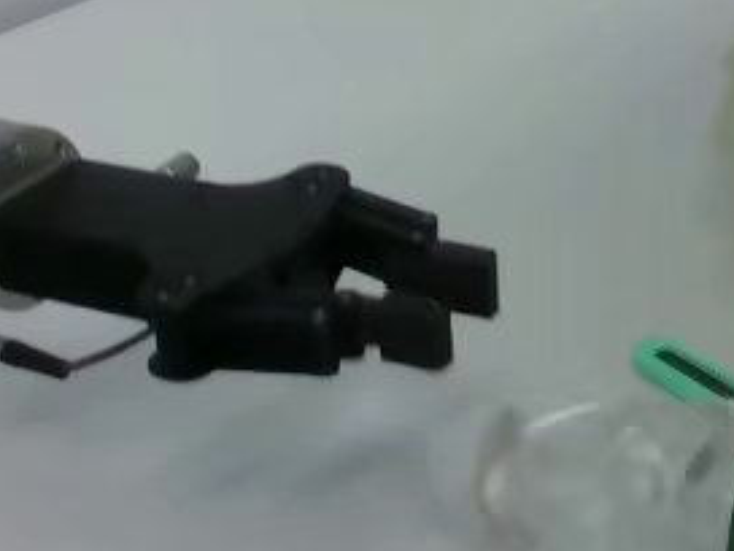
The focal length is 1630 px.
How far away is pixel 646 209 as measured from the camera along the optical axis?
0.628 metres

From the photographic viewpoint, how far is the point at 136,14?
0.917 metres

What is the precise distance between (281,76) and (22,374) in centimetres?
23.4

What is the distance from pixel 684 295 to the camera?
1.888 feet

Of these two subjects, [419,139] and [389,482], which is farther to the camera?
[419,139]

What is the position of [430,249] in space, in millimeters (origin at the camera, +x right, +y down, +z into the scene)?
(19, -8, 488)

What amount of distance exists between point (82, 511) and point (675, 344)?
0.207 m

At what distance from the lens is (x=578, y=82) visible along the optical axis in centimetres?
72.7

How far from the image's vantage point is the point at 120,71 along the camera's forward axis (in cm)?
85.7

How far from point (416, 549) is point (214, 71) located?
389 millimetres

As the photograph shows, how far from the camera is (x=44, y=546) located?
0.546 metres

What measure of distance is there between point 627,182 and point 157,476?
222mm

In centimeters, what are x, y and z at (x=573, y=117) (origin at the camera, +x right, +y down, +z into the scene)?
(9.0, -6.9, 70.3)

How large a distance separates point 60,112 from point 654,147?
31.9cm

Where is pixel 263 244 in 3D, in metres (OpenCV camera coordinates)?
(-0.029, -0.009, 0.460)

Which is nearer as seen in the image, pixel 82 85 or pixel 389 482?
pixel 389 482

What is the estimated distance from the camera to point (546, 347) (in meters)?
0.571

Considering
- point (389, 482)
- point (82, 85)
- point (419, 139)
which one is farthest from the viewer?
point (82, 85)

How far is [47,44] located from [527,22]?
0.280 m

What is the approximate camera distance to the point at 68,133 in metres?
0.807

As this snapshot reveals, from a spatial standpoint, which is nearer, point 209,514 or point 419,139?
point 209,514

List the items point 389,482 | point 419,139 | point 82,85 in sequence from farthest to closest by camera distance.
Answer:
point 82,85
point 419,139
point 389,482

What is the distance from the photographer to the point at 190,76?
2.722 ft
